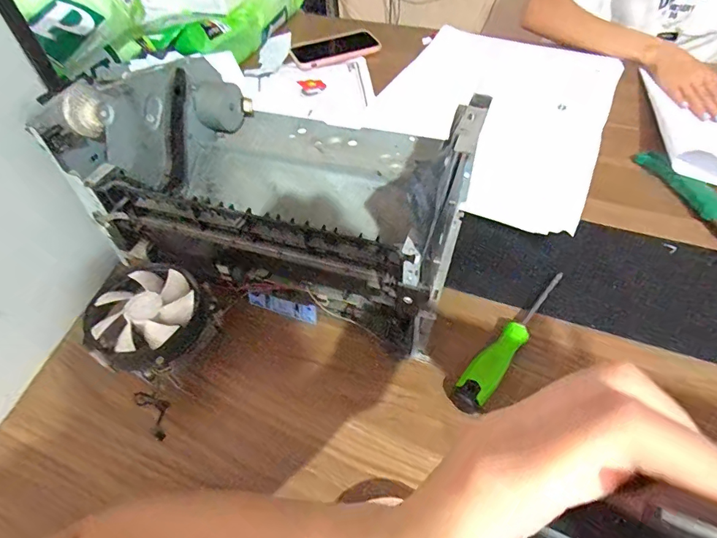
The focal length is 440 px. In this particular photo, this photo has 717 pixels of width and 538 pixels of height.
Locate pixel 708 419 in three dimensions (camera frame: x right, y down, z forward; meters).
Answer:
(0.295, 0.127, 0.372)

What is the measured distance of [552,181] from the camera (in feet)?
1.770

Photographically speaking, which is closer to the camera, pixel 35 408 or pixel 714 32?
pixel 35 408

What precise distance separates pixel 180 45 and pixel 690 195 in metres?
0.718

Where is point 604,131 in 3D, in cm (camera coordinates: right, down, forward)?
(33.9, -18.9, 60.6)

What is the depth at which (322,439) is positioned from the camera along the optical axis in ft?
1.185

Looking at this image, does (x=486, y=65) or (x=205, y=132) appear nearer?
(x=205, y=132)

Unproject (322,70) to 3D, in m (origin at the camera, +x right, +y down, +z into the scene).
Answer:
(-0.061, -0.335, 0.745)

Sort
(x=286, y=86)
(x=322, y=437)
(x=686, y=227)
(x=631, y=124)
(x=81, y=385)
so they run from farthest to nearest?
(x=286, y=86) > (x=631, y=124) > (x=686, y=227) > (x=81, y=385) > (x=322, y=437)

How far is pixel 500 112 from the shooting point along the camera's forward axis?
608 mm

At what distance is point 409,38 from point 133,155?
0.595 m

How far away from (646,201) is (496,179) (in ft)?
0.658

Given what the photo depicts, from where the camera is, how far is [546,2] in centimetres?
74.5

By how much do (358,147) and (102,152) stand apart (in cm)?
24.3

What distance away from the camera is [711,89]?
630 mm

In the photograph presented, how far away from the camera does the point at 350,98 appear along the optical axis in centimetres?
69.0

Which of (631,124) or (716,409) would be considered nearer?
(716,409)

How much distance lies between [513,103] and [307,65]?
0.345 metres

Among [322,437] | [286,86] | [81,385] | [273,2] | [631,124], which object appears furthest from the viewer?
[273,2]

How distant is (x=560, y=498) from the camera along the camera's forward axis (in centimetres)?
11.3

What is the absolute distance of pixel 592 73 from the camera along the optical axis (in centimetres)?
69.2

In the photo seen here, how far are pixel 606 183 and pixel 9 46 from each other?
63.0 cm

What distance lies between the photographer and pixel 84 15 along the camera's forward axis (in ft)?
1.757
